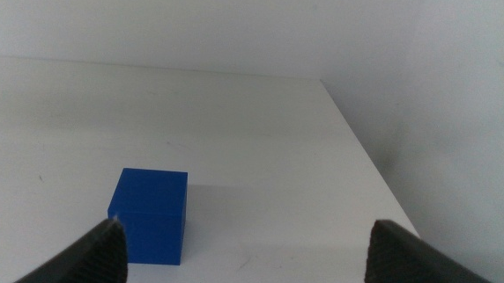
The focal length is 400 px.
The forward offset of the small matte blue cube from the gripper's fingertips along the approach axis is 14.7cm.
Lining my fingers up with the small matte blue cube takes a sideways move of 6.1cm to the left.
